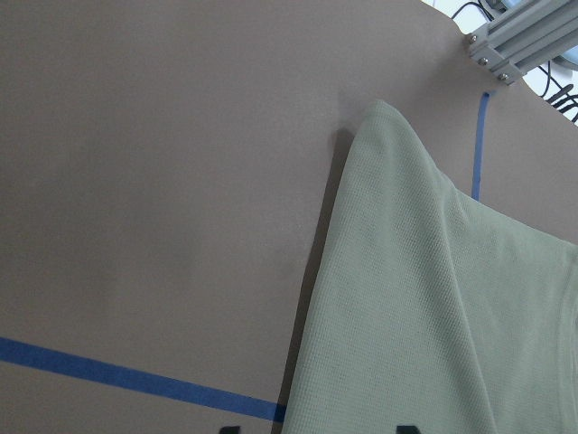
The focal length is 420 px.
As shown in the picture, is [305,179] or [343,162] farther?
[343,162]

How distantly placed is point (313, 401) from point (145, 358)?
10.8 cm

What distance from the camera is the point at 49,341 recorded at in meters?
0.21

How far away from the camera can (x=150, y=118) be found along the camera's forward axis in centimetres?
26.1

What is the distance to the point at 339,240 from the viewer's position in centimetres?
30.7

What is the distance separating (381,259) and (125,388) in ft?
0.64

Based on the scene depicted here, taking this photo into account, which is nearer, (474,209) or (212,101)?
(212,101)

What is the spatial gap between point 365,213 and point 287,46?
0.14m

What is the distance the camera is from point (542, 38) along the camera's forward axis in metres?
0.40

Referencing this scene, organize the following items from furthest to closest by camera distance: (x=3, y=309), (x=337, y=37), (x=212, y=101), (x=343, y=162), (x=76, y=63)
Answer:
(x=337, y=37) → (x=343, y=162) → (x=212, y=101) → (x=76, y=63) → (x=3, y=309)

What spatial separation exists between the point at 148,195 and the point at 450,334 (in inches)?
10.03

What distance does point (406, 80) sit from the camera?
390 millimetres

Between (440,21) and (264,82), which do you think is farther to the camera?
(440,21)

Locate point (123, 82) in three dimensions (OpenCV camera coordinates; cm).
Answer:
(-10.2, -8.4, 25.8)

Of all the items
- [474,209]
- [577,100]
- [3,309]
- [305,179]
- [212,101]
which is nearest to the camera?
[3,309]

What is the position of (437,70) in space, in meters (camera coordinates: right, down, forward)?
(0.147, -0.147, 0.416)

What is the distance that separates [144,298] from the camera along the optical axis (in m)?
0.23

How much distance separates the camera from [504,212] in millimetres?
416

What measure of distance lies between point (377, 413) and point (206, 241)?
0.545ft

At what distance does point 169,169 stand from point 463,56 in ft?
1.14

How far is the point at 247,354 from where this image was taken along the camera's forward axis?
0.26 meters

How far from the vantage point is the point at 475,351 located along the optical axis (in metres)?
0.34

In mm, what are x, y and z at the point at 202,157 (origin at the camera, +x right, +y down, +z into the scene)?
(-56, -40, 271)
